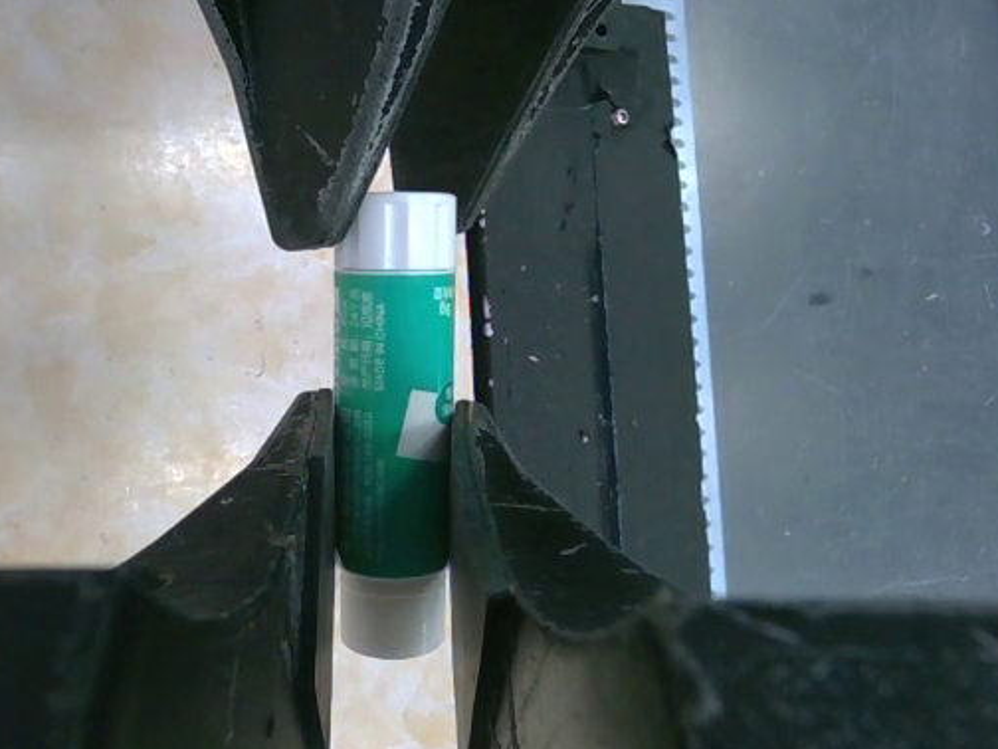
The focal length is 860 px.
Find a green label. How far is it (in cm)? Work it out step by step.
Location: (393, 304)
Edges: (392, 575), (396, 272)
Span in pixels = sqrt((396 - 392)^2 + (575 - 272)^2) = 303 px
Physical span: about 4.7 cm
Distance = focal length * physical span / span in pixels = 860 * 4.7 / 303 = 13.3 cm
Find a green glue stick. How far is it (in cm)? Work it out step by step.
Location: (399, 244)
Edges: (386, 658), (397, 193)
Span in pixels = sqrt((397 - 386)^2 + (658 - 193)^2) = 465 px
Physical span: about 7.3 cm
Distance = focal length * physical span / span in pixels = 860 * 7.3 / 465 = 13.5 cm
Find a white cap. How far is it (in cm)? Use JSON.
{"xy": [393, 609], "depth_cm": 13.3}
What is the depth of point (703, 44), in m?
0.437
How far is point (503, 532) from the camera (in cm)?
8.8
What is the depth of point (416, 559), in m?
0.133
